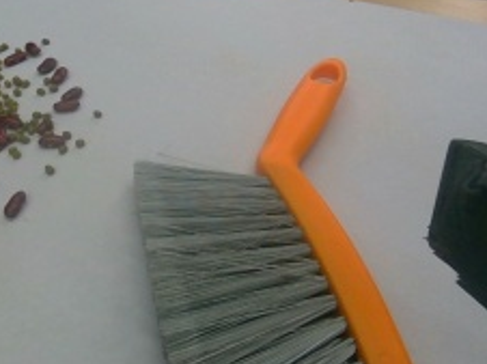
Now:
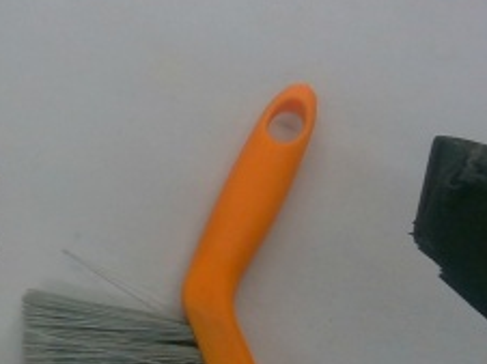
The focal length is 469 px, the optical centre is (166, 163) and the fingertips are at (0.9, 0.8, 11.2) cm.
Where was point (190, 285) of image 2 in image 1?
[264, 156]
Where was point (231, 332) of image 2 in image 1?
[302, 179]
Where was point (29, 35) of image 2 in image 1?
[124, 41]
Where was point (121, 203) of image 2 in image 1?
[201, 126]
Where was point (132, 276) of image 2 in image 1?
[215, 163]
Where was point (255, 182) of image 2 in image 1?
[306, 102]
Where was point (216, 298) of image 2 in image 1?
[288, 159]
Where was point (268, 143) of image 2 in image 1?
[313, 84]
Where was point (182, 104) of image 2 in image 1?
[242, 76]
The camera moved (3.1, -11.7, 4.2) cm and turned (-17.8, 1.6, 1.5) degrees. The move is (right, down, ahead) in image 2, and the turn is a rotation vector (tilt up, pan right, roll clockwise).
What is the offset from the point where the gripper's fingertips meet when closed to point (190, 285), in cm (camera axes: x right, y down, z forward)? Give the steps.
Same point in image 1: (264, 156)
Lens distortion: small
Without the rotation = (264, 156) rotated by (17.8, -1.6, -1.5) degrees = (253, 3)
Disparity in y = 3 - 285 = -282 px
Pixels from centre = 3 - 163 = -160 px
Depth = (focal length * move down - pixels from centre * move ahead) / disparity = (469 * (-11.7) - (-160) * 4.2) / (-282) = (-5487.3 - (-672)) / (-282) = -4815.3 / (-282) = 17.1 cm
Right of the camera = (x - centre x) * depth / focal length = (190 - 166) * 17.1 / 469 = 0.9 cm
Down from the camera = (y - centre y) * depth / focal length = (285 - 163) * 17.1 / 469 = 4.4 cm
From the fingertips = (right, down, depth) - fingertips = (0.9, 4.4, 17.1) - (0.9, 0.8, 11.2) = (0.0, 3.6, 5.9) cm
If I closed now, would that point be between the fingertips? no
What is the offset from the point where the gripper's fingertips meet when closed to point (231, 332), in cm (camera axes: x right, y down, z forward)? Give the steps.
Same point in image 1: (302, 179)
Lens distortion: small
Without the rotation = (302, 179) rotated by (17.8, -1.6, -1.5) degrees = (291, 27)
Disparity in y = 27 - 332 = -305 px
Pixels from centre = 27 - 163 = -136 px
Depth = (focal length * move down - pixels from centre * move ahead) / disparity = (469 * (-11.7) - (-136) * 4.2) / (-305) = (-5487.3 - (-571.2)) / (-305) = -4916.1 / (-305) = 16.1 cm
Right of the camera = (x - centre x) * depth / focal length = (231 - 166) * 16.1 / 469 = 2.2 cm
Down from the camera = (y - centre y) * depth / focal length = (332 - 163) * 16.1 / 469 = 5.8 cm
From the fingertips = (right, down, depth) - fingertips = (2.2, 5.8, 16.1) - (0.9, 0.8, 11.2) = (1.3, 5.0, 4.9) cm
If I closed now, would that point be between the fingertips? no
